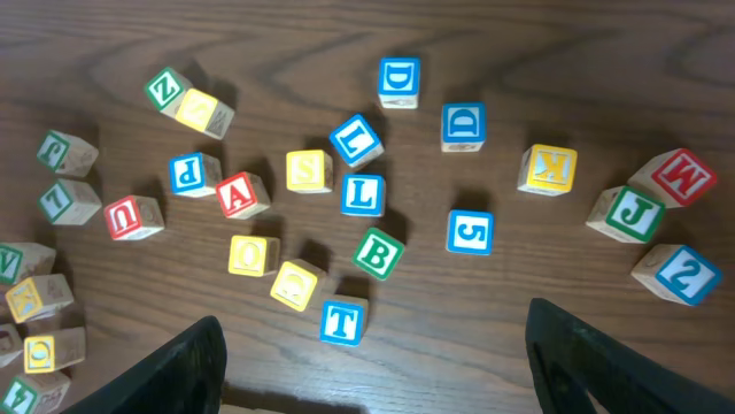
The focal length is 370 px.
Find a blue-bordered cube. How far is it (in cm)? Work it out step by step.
Pixel: (471, 225)
Edge pixels: (448, 230), (493, 234)
Span in pixels = √((493 − 448)² + (234 − 230)²) = 45 px
True span ≈ 3.1 cm
Depth = focal length × true span / span in pixels = 370 × 3.1 / 45 = 25.5 cm
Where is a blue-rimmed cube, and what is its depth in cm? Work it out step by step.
Pixel: (399, 75)
Edge pixels: (399, 58), (399, 108)
Span in pixels = 108 − 58 = 50 px
True span ≈ 3.9 cm
Depth = focal length × true span / span in pixels = 370 × 3.9 / 50 = 28.9 cm
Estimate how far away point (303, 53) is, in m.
0.333
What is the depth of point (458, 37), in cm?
31.1
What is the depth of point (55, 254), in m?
0.356
